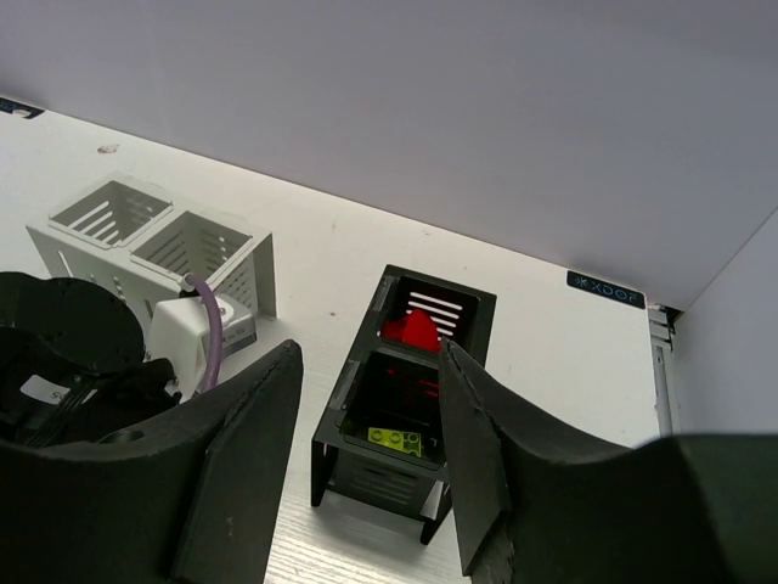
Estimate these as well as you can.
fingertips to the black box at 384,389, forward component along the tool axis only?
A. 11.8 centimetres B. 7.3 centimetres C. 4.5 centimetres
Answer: A
